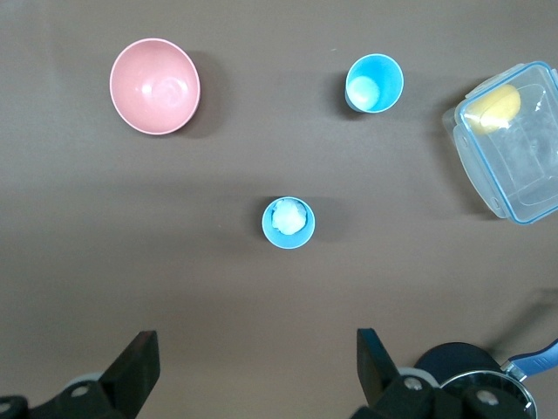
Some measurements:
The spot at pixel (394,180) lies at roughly 21.6 inches from the camera.
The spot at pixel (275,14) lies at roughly 20.2 inches from the camera.
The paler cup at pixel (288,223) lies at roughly 21.8 inches from the camera.
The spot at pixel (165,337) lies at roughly 24.2 inches from the camera.
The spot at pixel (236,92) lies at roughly 21.1 inches from the camera.
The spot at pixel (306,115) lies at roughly 21.2 inches from the camera.
